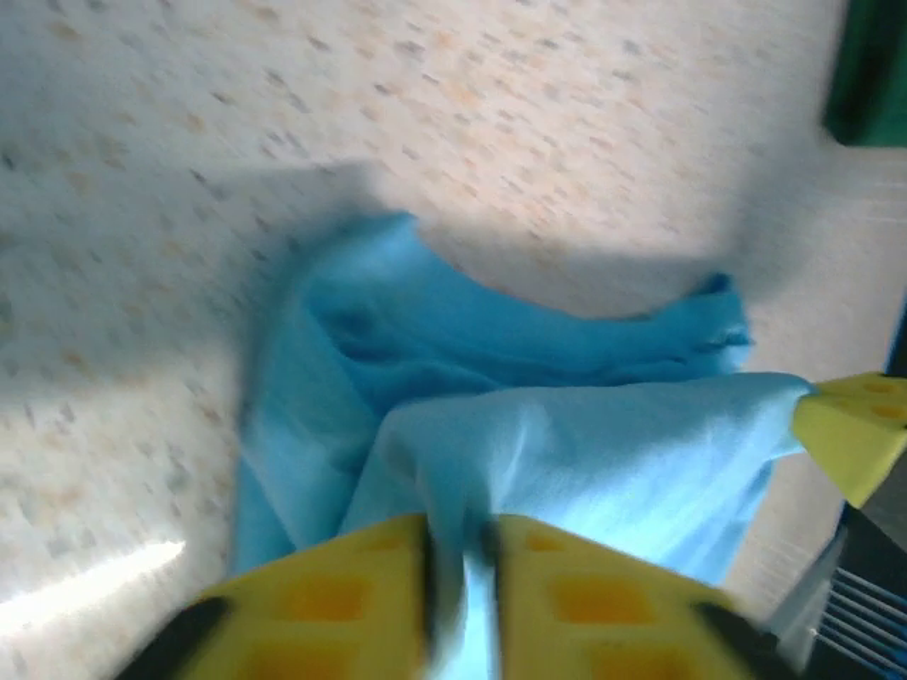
Between the dark green t-shirt at x=868, y=72 and the image centre, which has the larger pixel x-coordinate, the centre or the object? Answer in JSON.
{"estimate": "the object"}
Where would you grab the dark green t-shirt at x=868, y=72, its right or left side, to pull it in toward the middle of the image? Answer in JSON.
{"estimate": "left"}
